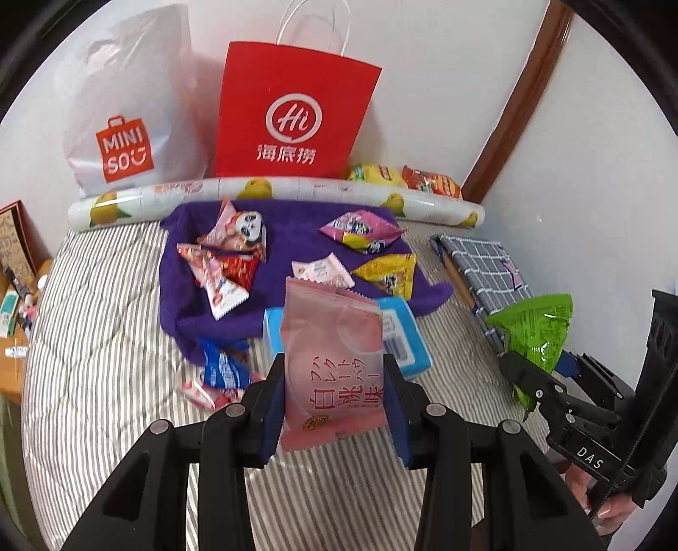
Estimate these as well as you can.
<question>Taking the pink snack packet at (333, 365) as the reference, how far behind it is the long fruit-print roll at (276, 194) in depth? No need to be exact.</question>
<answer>26 cm</answer>
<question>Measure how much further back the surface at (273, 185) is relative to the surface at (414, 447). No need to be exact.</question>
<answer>29 cm</answer>
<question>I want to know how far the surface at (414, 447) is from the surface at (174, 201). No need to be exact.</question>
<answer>40 cm</answer>
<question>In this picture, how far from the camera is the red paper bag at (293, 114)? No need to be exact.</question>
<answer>31 cm</answer>
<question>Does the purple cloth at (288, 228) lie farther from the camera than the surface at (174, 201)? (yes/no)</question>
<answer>Yes</answer>
